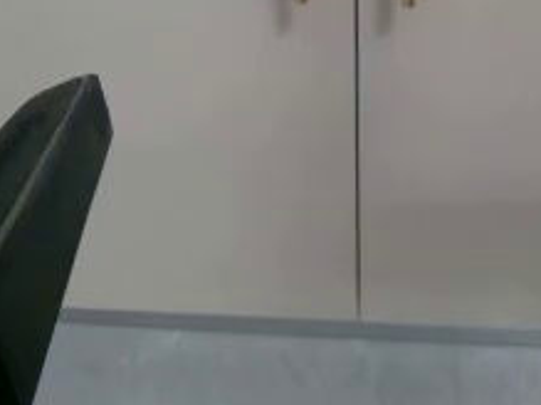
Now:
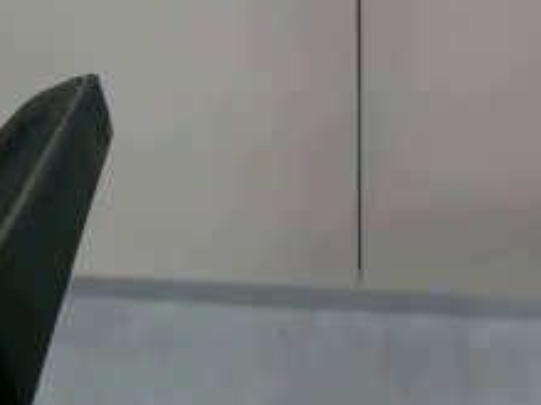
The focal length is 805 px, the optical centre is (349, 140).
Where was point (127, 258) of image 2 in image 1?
[131, 288]
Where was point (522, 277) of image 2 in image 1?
[513, 309]
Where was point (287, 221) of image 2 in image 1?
[289, 257]
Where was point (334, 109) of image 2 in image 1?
[333, 157]
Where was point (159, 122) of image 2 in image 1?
[167, 168]
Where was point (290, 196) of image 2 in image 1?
[291, 235]
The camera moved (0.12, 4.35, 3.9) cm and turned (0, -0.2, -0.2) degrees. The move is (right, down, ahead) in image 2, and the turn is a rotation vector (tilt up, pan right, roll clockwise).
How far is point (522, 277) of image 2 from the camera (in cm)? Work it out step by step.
In image 1: (513, 309)
Lens distortion: small
Corrected for the turn = (513, 309) rotated by (0, 0.2, 0.2) degrees = (515, 310)
Parallax in y = 310 - 277 = 33 px
Pixels from centre = 310 - 140 = 170 px
Depth = (focal length · move down - pixels from centre · move ahead) / parallax = (805 · 4.35 - 170 · 3.9) / 33 = (3501.75 - 663) / 33 = 2838.75 / 33 = 86.0 cm
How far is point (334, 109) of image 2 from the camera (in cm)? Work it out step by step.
In image 1: (333, 157)
Lens distortion: small
Corrected for the turn = (333, 157) rotated by (0, 0.2, 0.2) degrees = (336, 157)
Parallax in y = 157 - 109 = 48 px
Pixels from centre = 157 - 140 = 17 px
Depth = (focal length · move down - pixels from centre · move ahead) / parallax = (805 · 4.35 - 17 · 3.9) / 48 = (3501.75 - 66.3) / 48 = 3435.45 / 48 = 71.6 cm
